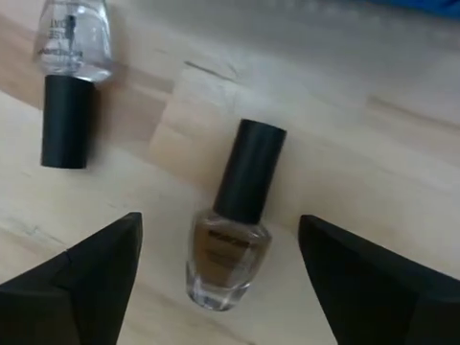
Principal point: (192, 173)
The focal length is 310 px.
(1) hey, could you tell me where the brown nail polish bottle is compared to the gripper's fingertips? i'd like x, y, z in mm, with the camera's axes being x right, y down, z forward.
Solution: (1, 1, -10)
